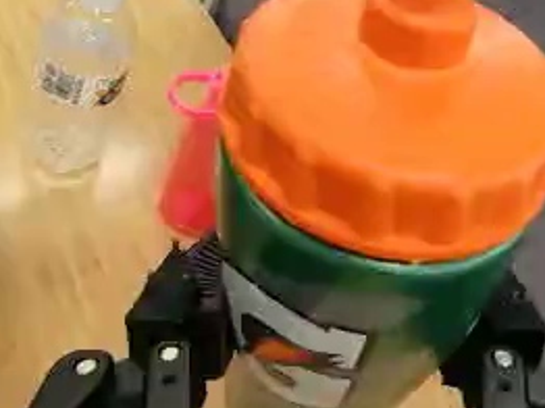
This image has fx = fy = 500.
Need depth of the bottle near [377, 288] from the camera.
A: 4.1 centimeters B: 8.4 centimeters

B

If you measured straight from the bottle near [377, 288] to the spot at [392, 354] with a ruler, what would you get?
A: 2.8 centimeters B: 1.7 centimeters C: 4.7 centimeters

A

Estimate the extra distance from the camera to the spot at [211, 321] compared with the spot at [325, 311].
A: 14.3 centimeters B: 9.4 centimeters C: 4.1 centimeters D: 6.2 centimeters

C

